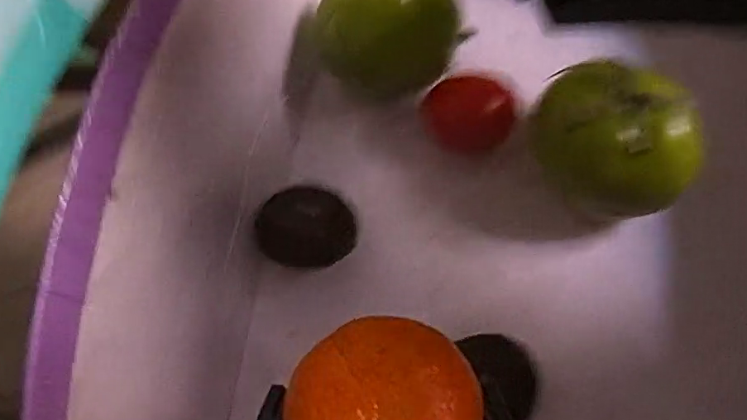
If a grayscale depth render shows close things white and distant things black, which would be whiter, the small red tomato at <465, 112> or the orange mandarin at <383, 419>? The orange mandarin.
If an editor dragged the two together until they overlapped, respecting occlusion by depth, which of the orange mandarin at <383, 419> or the small red tomato at <465, 112> would stay fully visible? The orange mandarin.
